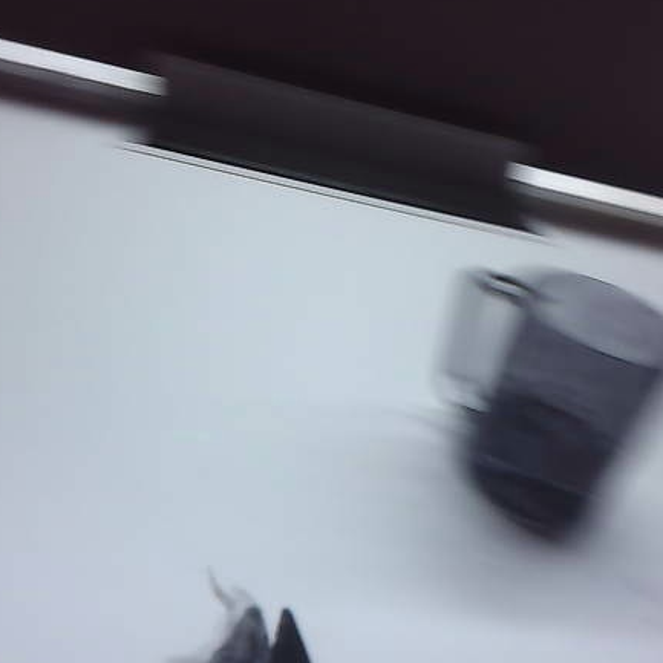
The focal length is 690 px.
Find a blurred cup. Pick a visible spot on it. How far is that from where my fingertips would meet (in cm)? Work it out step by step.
Where the fingertips would meet: at (265, 637), depth ≈ 9.5 cm
Blurred cup: at (562, 395), depth ≈ 28.5 cm
Ahead = object depth − fingertip depth = 28.5 − 9.5 = 19.0 cm
Right of the fingertips ≈ 10.3 cm
Down from the fingertips ≈ -2.3 cm
Straight-line distance = √(ahead² + right² + down²) = √(19.0² + 10.3² + (-2.3)²) = 21.7 cm
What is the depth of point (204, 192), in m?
0.55
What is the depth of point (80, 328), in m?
0.36
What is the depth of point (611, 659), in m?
0.28
